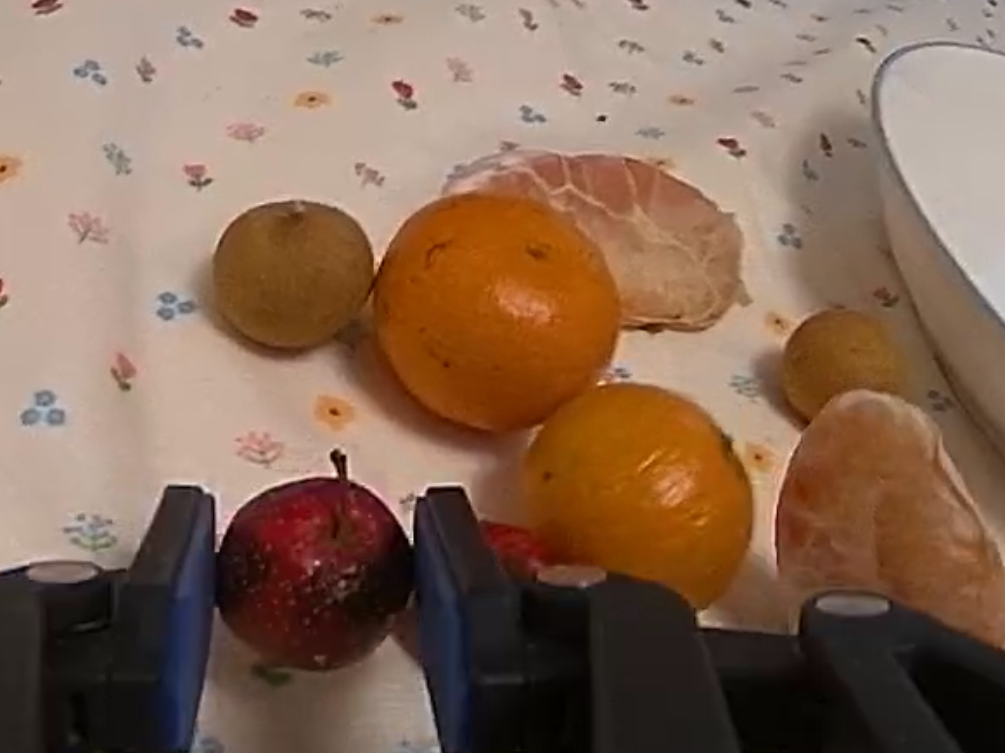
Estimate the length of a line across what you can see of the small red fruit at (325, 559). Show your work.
Physical size ≈ 2.3 cm
Endpoints: (238, 639), (387, 505)
Apparent size = √((387 - 238)² + (639 - 505)²) = 200 px
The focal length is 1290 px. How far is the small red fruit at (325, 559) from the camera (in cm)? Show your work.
Depth = focal length · physical size / apparent size = 1290 · 2.3 / 200 = 14.8 cm
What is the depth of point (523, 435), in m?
0.23
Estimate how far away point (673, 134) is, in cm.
32.4
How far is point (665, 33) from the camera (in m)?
0.38
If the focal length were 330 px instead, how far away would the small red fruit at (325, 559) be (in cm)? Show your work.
Depth = focal length · physical size / apparent size = 330 · 2.3 / 200 = 3.8 cm
